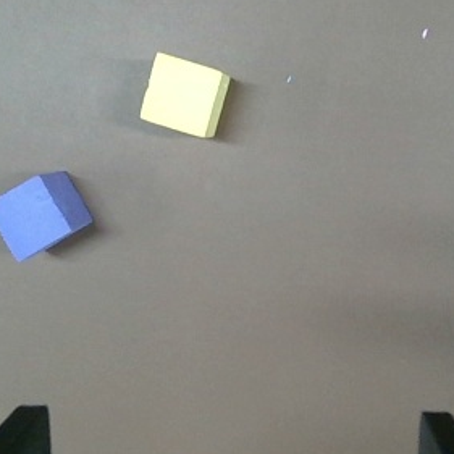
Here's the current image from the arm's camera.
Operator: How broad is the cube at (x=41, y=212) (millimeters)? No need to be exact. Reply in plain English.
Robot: 78 mm
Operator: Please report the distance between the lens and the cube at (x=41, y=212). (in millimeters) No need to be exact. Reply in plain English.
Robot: Close to 558 mm.
